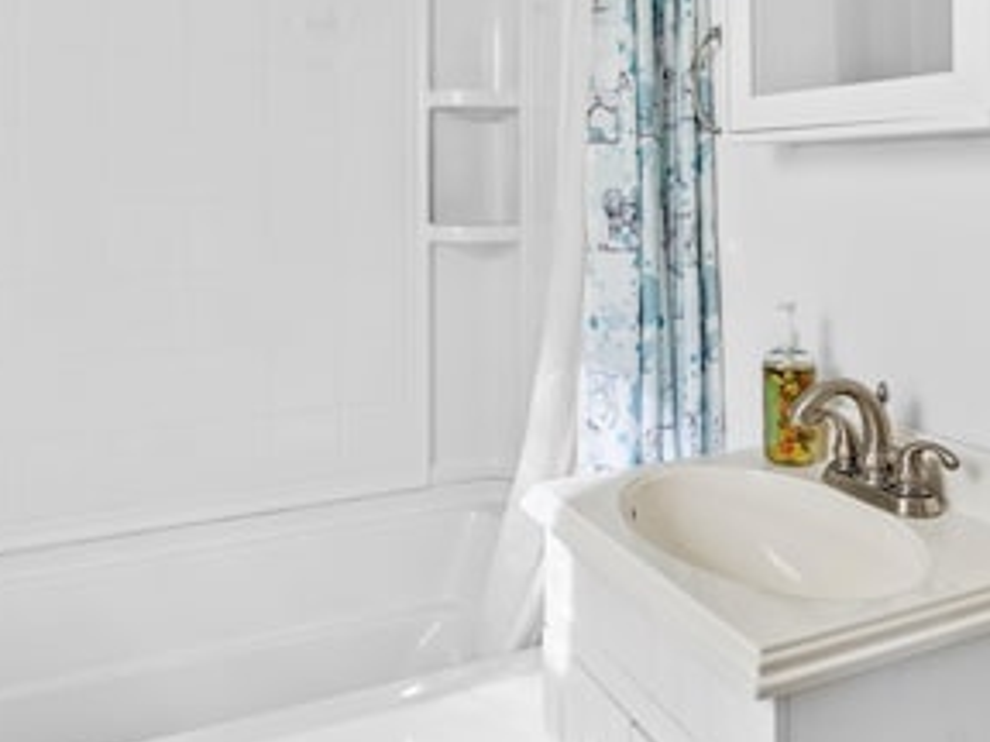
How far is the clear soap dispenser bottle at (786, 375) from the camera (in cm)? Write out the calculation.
Edges: (789, 302), (791, 468)
Physical size ~ 23.1 cm
Size in the image = sqrt((791 - 789)**2 + (468 - 302)**2) = 166 px
Focal length ~ 970 px
Depth = focal length * physical size / size in the image = 970 * 23.1 / 166 = 135.0 cm
